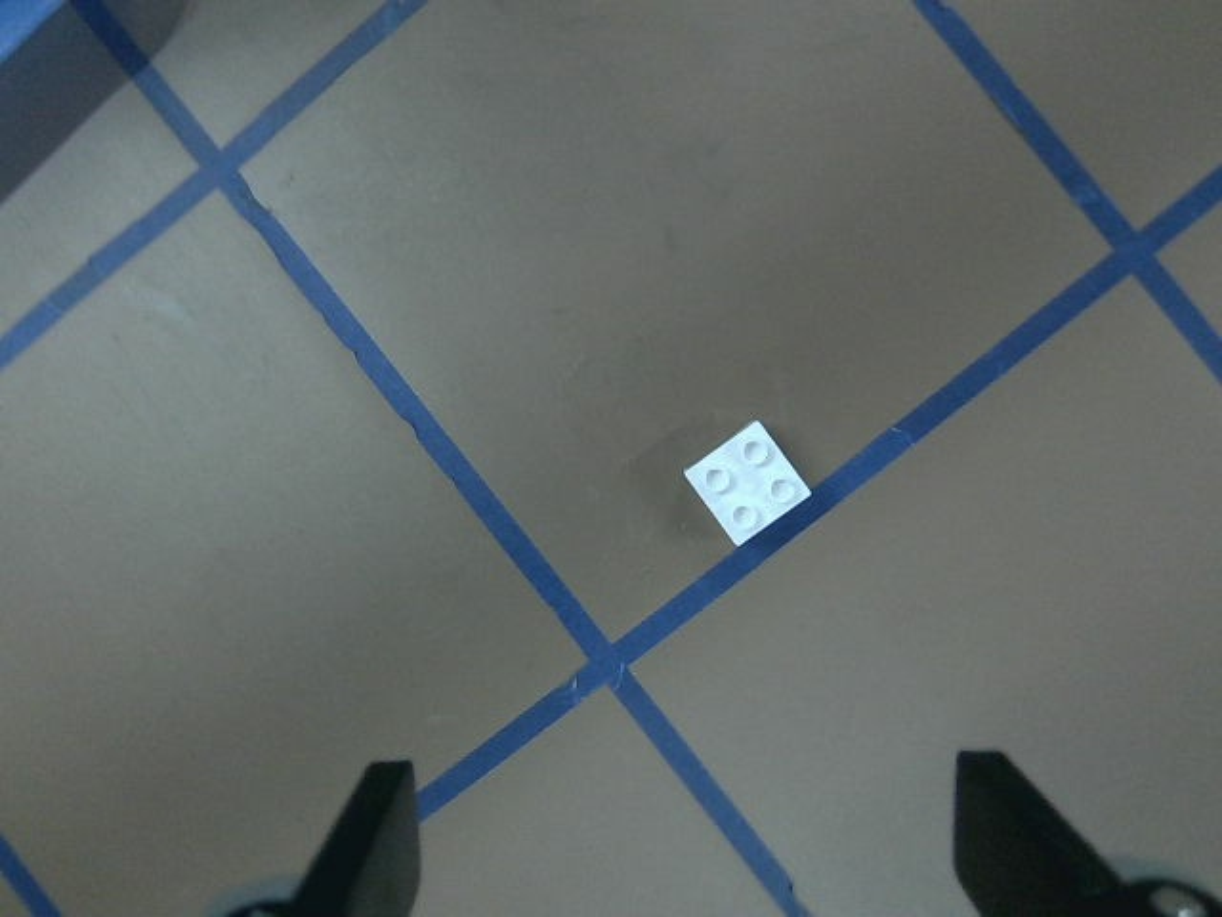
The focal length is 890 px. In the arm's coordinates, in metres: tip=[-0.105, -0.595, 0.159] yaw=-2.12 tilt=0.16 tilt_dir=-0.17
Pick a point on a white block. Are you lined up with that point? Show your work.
White block: pixel (749, 486)
Going straight down, the gripper lands at: (677, 631)
Offset right in the image ≈ 0.027 m
Offset up in the image ≈ 0.053 m
Image right, in the arm's axes = (cos(yaw), sin(yaw)) = (cos(-2.12), sin(-2.12)) = (-0.522, -0.853)
Image up, in the arm's axes = (-sin(yaw), cos(yaw)) = (0.853, -0.522)
Move = offset right * image right + offset up * image up = 0.027 * (-0.522, -0.853) + 0.053 * (0.853, -0.522) = (0.031, -0.051) m
Goal = tip + move = (-0.105, -0.595) + (0.031, -0.051) = (-0.074, -0.646) m
Length of the move = sqrt(0.031^2 + (-0.051)^2) = 0.060 m
Lined up (within 0.02 m)? 0.060 >= 0.02, so no
